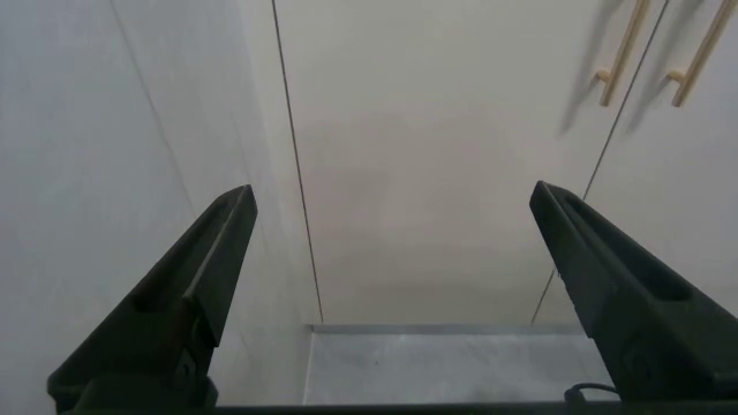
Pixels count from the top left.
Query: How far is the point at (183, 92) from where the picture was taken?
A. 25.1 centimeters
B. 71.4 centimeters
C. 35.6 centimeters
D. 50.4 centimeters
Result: A
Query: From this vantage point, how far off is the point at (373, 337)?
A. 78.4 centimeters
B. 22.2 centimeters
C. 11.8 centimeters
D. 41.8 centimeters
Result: A
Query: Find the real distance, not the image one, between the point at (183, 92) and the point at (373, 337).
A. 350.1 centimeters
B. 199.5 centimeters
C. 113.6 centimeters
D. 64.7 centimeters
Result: D
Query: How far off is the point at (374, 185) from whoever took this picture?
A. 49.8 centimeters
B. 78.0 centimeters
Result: A
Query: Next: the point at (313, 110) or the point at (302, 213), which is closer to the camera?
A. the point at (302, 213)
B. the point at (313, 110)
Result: B
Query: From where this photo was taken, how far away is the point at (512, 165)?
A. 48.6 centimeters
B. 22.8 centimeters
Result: A
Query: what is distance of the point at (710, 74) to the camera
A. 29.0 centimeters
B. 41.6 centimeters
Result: B
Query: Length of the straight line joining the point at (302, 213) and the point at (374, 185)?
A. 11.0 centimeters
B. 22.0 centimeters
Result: A
